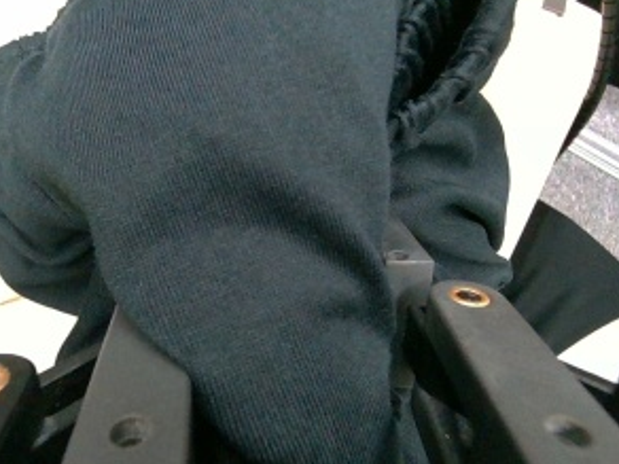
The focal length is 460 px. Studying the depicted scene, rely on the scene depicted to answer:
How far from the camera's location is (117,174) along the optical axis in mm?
67

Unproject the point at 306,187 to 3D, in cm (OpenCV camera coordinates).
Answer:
(-0.1, -0.7, 7.1)

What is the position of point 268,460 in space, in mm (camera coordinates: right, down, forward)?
(-6, 31, 62)

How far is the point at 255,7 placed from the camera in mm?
73

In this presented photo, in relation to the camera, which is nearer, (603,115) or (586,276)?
(586,276)

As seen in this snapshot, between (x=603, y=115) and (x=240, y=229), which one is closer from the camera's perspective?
(x=240, y=229)

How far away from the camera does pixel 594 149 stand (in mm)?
1305

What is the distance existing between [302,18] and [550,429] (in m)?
0.068

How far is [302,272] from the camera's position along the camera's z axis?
0.230 ft

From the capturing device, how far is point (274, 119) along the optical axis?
0.235ft

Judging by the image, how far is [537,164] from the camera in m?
0.354

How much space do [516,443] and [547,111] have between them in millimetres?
385

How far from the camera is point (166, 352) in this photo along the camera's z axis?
0.064 metres

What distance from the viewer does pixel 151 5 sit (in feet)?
0.229

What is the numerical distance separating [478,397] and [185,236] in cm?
4.5

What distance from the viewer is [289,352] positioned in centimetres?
6.6

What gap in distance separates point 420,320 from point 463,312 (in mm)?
10

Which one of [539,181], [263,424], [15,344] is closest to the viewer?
[263,424]

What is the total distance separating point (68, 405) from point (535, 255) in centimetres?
41.9

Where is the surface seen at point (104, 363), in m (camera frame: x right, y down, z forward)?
(-0.029, 0.018, 0.062)

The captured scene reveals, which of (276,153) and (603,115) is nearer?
(276,153)

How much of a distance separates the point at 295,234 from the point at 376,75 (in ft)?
0.114

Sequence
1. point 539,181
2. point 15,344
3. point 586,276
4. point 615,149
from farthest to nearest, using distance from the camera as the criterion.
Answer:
point 615,149
point 586,276
point 539,181
point 15,344
